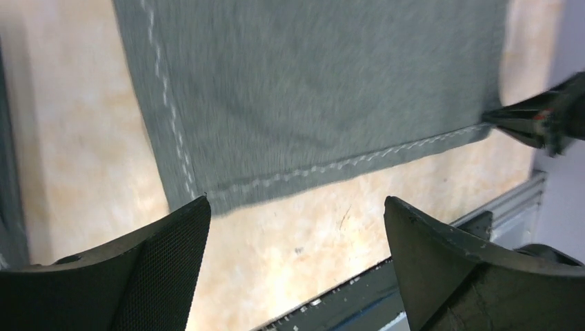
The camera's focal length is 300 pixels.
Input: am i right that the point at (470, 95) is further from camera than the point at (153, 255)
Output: yes
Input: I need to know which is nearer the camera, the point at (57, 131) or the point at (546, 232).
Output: point at (57, 131)
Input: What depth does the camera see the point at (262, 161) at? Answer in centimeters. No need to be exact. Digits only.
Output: 29
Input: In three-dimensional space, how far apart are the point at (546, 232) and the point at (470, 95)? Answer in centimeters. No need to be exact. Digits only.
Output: 47
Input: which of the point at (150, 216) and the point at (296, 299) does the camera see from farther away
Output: point at (296, 299)
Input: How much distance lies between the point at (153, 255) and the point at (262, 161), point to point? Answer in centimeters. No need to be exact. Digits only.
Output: 20
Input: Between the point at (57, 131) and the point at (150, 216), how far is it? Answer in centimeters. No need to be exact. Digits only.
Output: 9
